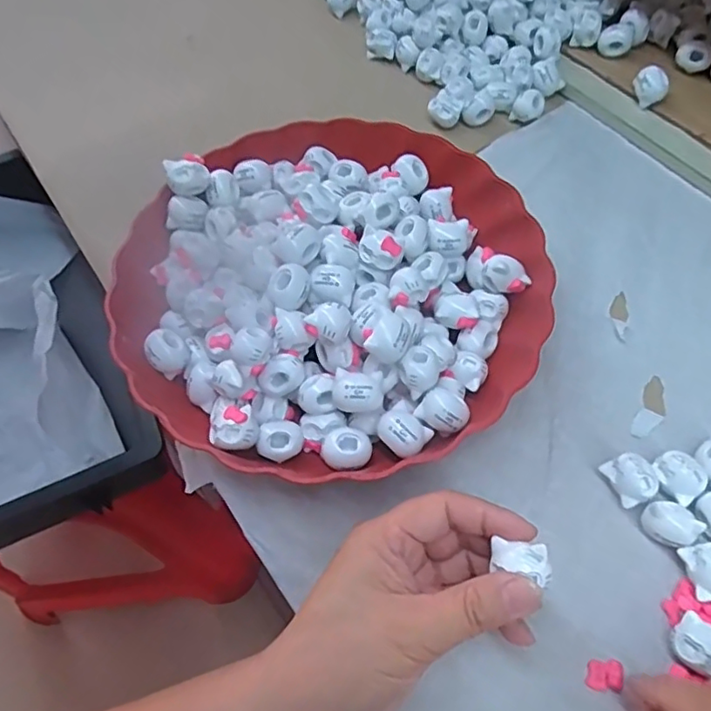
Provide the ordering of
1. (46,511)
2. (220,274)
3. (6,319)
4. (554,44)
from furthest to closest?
(6,319) → (46,511) → (554,44) → (220,274)

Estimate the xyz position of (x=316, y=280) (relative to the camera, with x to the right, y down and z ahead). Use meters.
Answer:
(-0.021, -0.042, 0.329)

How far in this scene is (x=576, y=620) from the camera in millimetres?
287

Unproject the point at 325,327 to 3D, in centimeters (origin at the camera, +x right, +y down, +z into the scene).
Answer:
(-1.5, -1.4, 30.2)

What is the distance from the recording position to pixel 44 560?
102.4 cm

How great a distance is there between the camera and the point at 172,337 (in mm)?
333

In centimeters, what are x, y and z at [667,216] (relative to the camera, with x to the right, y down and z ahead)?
(21.3, -9.5, 40.6)

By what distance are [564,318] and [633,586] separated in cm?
15.4

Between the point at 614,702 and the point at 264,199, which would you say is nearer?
the point at 614,702

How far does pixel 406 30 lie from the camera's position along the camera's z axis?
19.98 inches

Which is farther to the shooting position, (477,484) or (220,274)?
(220,274)

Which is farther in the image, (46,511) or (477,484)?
(46,511)

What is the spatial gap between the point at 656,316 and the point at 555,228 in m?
0.085

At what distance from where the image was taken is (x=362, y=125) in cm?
39.0

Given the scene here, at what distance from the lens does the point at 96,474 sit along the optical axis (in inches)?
20.17

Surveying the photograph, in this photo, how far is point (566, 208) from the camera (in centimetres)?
40.8

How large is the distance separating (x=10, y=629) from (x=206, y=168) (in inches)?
39.87

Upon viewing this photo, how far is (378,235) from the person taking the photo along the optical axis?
1.115 ft

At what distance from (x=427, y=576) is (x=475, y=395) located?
0.104 m

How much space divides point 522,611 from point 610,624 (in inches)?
3.05

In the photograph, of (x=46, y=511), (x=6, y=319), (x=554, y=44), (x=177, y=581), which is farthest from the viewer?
(x=177, y=581)

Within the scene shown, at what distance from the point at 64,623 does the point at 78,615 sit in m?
0.024

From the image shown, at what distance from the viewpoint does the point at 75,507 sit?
54.8 centimetres
